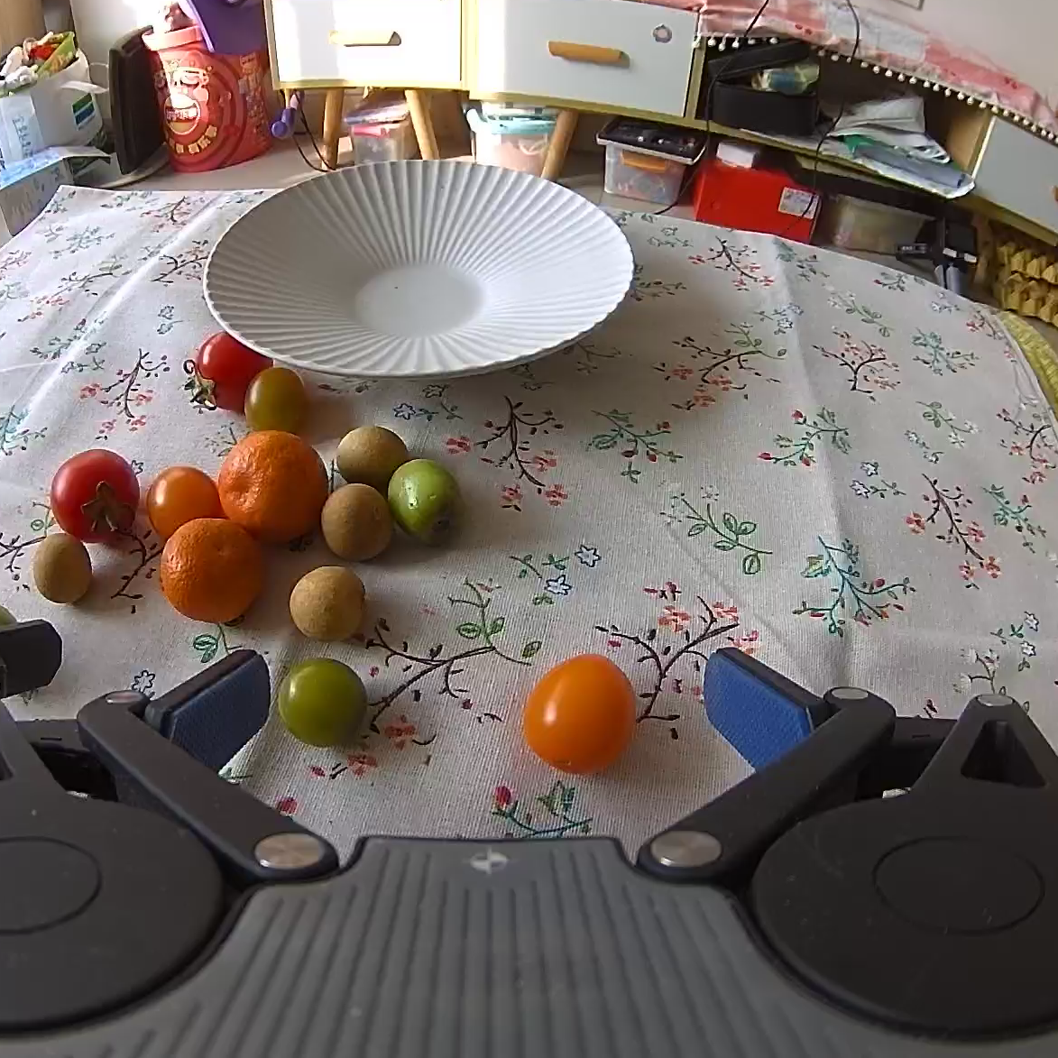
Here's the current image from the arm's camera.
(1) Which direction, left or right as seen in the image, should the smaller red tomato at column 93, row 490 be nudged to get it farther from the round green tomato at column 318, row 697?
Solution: left
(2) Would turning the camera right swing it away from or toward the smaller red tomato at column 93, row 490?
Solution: away from
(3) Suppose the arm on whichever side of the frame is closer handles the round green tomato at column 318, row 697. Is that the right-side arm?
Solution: no
